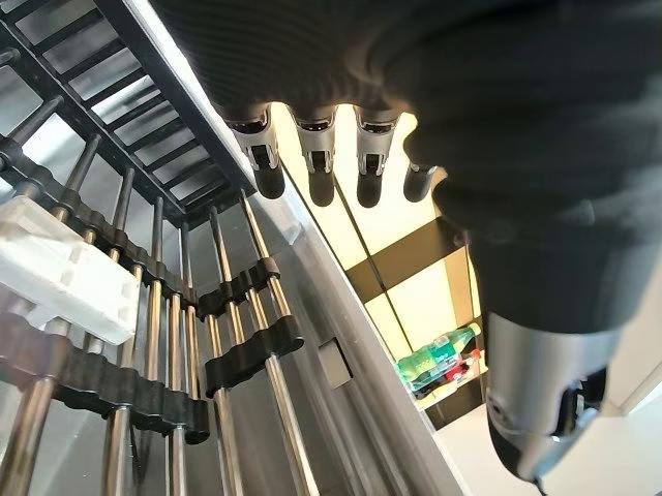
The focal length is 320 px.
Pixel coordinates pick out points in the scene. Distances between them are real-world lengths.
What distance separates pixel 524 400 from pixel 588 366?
0.020 meters

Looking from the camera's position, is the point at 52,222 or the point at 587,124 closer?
the point at 587,124

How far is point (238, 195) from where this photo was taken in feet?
1.444

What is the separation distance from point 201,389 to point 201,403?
18 mm

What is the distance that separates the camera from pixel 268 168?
0.493ft

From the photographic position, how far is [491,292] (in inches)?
3.02

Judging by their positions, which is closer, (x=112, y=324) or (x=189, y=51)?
(x=189, y=51)

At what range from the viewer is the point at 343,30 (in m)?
0.060

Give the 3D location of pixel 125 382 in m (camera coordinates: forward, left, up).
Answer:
(0.175, 0.115, -0.063)

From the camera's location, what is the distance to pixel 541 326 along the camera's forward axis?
0.073 m

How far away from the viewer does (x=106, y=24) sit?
1.050 feet

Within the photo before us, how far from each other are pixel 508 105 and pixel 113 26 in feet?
1.330

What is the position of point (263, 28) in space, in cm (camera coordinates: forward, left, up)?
(6.6, 1.5, 4.9)

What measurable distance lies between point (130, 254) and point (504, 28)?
0.962ft

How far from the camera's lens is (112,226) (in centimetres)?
26.3

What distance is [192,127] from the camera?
14.99 inches

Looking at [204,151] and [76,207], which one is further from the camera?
[204,151]

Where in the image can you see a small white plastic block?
(62,273)
